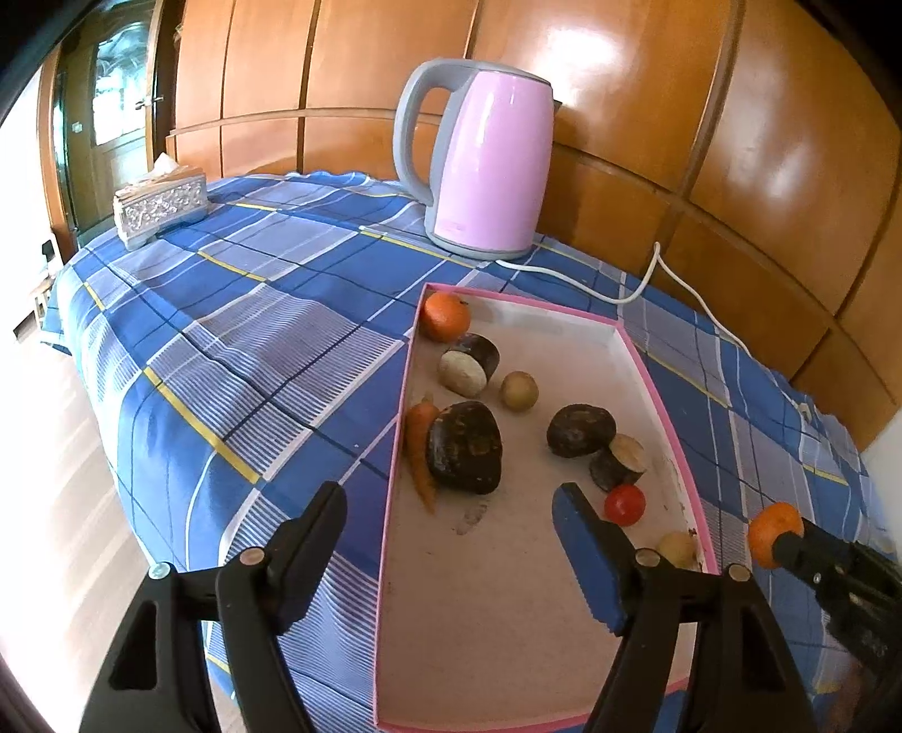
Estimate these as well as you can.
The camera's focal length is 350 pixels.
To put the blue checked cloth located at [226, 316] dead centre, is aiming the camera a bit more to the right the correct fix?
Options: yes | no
no
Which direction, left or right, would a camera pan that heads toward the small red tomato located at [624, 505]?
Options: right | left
right
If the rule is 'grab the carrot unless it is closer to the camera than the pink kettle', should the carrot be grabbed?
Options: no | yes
no
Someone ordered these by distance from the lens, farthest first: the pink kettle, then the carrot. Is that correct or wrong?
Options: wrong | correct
correct
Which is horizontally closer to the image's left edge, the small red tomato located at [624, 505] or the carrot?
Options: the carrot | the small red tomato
the carrot
